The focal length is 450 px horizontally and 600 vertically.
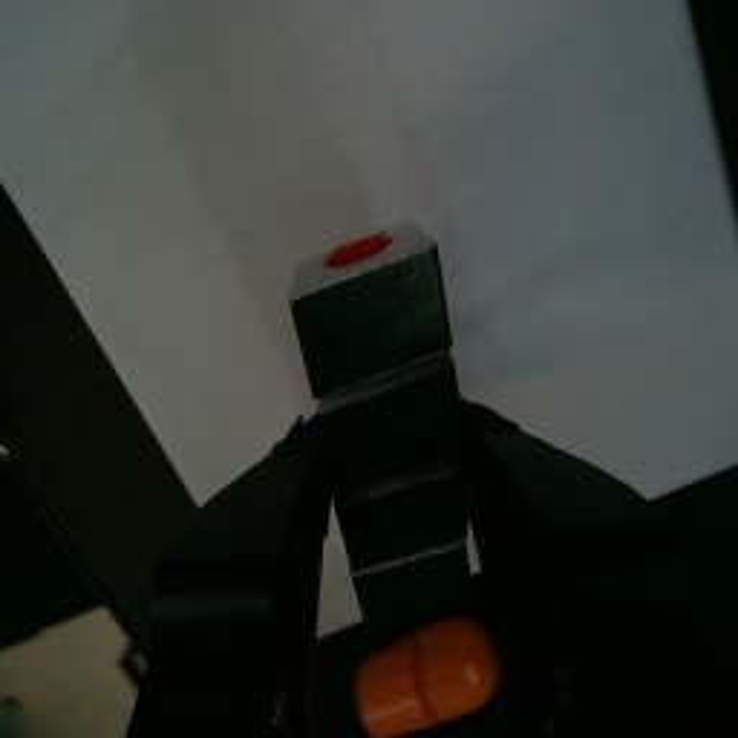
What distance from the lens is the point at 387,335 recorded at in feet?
0.37

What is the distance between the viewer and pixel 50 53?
203 millimetres

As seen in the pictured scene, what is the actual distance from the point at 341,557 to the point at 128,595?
0.15 meters

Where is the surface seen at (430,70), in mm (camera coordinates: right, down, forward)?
(24, -90, 180)

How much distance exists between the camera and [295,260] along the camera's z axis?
0.697 ft

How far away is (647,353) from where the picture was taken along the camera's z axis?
0.20 meters

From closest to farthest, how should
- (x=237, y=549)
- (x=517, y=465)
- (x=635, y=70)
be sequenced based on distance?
1. (x=237, y=549)
2. (x=517, y=465)
3. (x=635, y=70)

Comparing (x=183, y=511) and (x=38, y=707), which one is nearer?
(x=183, y=511)

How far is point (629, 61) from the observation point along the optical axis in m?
0.17

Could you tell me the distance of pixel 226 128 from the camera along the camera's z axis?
0.655 feet

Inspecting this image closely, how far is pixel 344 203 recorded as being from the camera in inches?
7.93

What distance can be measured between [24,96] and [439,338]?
22.4cm

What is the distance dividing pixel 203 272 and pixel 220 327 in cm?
2.2

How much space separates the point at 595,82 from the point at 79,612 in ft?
1.24

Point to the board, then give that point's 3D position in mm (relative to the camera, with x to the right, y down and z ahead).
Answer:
(433, 148), at (26, -70, 189)

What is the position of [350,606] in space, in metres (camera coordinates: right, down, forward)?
(-0.013, 0.106, 0.268)

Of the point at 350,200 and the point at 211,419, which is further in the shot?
the point at 211,419

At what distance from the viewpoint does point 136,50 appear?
0.643ft

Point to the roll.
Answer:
(428,678)
